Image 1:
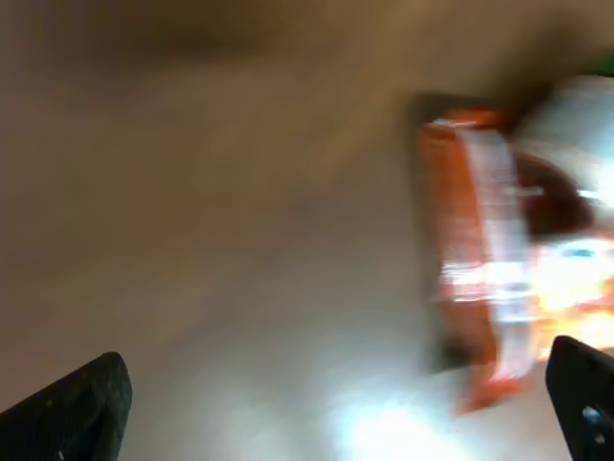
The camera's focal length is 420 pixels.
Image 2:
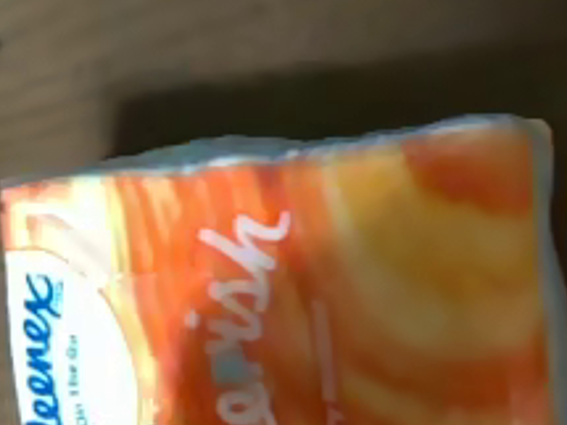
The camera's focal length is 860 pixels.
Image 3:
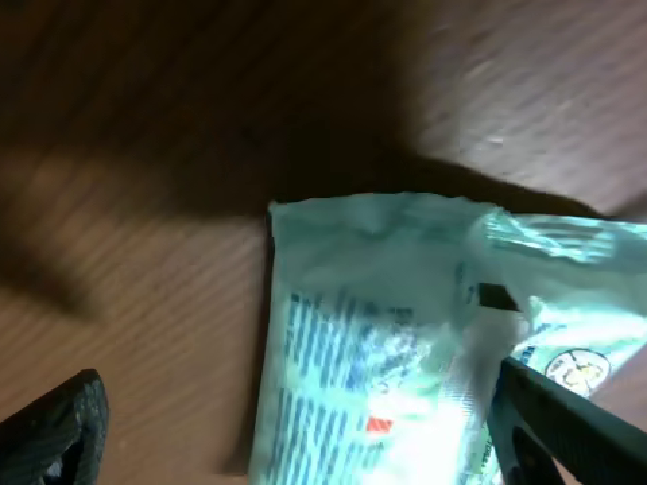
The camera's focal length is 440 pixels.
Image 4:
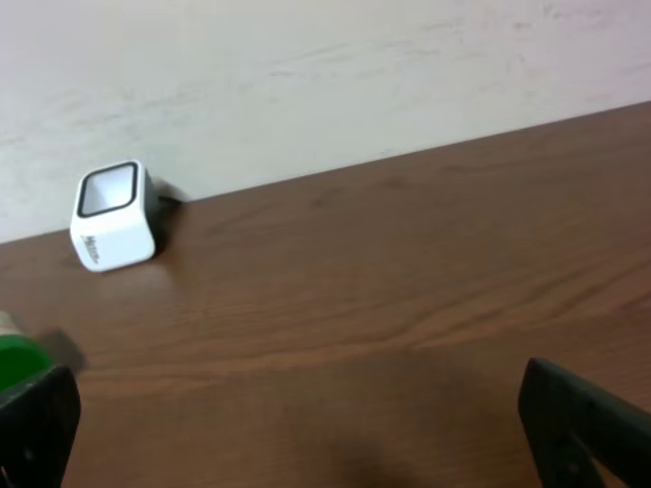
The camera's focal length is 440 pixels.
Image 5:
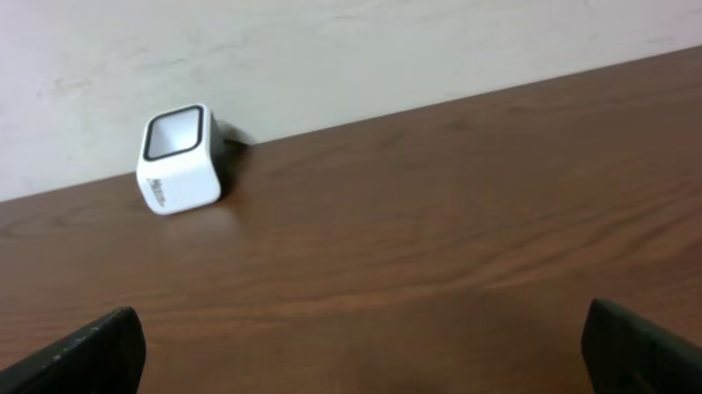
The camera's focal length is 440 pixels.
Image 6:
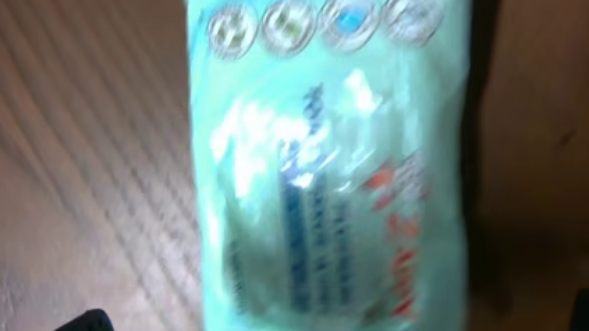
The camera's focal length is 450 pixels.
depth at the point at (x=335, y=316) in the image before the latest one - 13 inches
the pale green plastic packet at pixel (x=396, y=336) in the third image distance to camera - 3 inches
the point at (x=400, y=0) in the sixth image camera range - 4 inches
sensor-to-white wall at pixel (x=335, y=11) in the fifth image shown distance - 21 inches
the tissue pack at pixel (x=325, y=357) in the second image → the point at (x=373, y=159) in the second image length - 1 inch
